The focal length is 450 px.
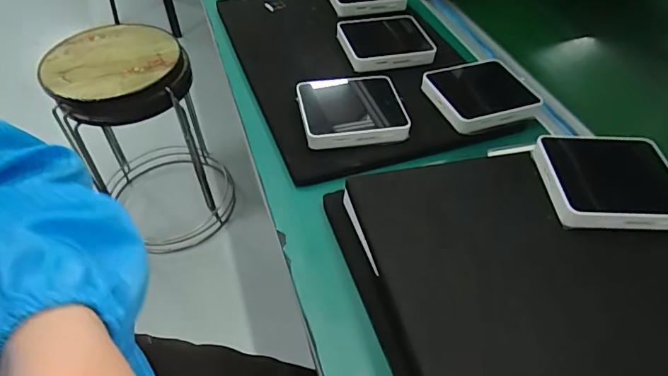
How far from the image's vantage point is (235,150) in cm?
140.5

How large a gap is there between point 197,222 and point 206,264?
4.63 inches

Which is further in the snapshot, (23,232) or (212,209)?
(212,209)

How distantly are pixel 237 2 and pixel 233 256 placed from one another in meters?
0.79

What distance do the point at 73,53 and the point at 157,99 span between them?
252 millimetres

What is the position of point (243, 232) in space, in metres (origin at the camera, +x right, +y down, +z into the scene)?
(-0.259, 0.127, 1.282)

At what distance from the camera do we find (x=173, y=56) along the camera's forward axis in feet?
3.24

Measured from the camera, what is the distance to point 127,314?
0.775 ft

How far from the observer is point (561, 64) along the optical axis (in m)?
0.69

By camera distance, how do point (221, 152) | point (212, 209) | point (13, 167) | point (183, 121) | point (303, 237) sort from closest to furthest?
point (13, 167)
point (303, 237)
point (183, 121)
point (212, 209)
point (221, 152)

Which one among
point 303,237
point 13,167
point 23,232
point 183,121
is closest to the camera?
point 23,232

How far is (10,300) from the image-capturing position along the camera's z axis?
198 millimetres

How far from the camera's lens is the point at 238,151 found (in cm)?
139.7

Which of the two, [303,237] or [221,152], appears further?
[221,152]

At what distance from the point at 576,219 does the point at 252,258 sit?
1.03 m

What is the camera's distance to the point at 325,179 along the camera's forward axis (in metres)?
0.40

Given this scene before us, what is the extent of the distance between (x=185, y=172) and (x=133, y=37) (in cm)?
40.7

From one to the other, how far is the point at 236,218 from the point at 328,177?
3.125 ft

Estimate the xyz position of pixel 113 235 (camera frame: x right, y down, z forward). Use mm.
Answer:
(-122, 26, 247)

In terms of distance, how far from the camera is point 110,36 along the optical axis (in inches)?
39.49

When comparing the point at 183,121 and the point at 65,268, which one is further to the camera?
the point at 183,121

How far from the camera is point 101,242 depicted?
0.795 feet

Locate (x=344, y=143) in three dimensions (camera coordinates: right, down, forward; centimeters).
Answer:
(1.0, -4.2, 41.4)
